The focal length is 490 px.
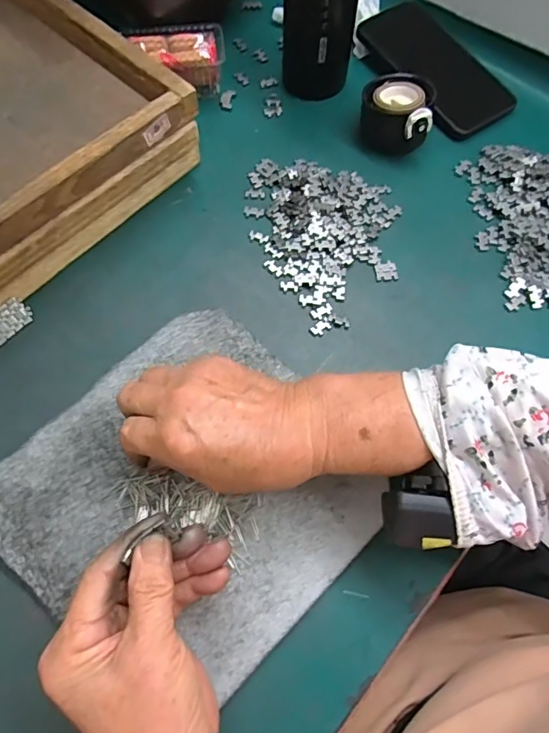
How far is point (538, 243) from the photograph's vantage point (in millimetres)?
410

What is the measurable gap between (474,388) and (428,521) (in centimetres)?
7.5

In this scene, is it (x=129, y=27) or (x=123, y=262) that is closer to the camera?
(x=123, y=262)

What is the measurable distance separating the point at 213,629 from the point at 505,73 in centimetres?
54.5

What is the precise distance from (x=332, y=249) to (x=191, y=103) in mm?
159

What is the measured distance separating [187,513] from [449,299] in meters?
0.263

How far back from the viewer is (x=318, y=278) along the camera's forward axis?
1.312ft

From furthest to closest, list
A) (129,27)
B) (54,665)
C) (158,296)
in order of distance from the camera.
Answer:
(129,27) > (158,296) > (54,665)

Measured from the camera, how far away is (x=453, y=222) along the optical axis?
0.428 m

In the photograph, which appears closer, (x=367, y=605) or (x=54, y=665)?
(x=54, y=665)

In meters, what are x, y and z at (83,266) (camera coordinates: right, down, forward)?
(-0.157, -0.081, 0.403)

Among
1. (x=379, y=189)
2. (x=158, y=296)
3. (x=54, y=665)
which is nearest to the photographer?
(x=54, y=665)

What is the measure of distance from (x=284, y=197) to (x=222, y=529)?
281mm

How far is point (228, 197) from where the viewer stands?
1.432 ft

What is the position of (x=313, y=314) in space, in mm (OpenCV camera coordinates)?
(30, -41, 389)

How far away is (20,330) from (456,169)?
1.319ft

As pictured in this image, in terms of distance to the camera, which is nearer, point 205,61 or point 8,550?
point 8,550

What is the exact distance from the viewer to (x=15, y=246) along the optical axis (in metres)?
0.347

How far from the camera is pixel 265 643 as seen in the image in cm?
29.2

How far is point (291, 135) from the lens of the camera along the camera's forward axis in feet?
1.545

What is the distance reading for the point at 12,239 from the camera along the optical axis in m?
0.339

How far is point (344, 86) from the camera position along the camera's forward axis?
1.621 ft

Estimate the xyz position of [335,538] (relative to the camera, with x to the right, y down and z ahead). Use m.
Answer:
(0.039, 0.110, 0.315)
